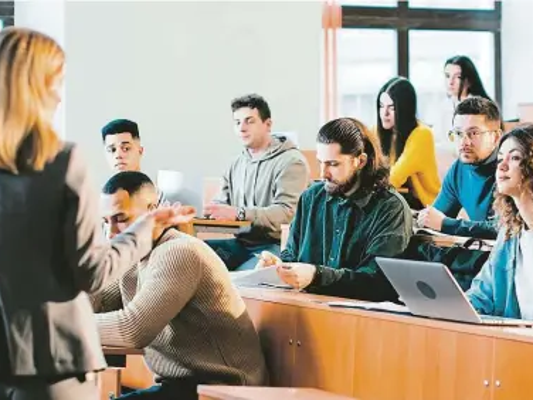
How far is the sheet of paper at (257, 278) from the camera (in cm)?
451.2
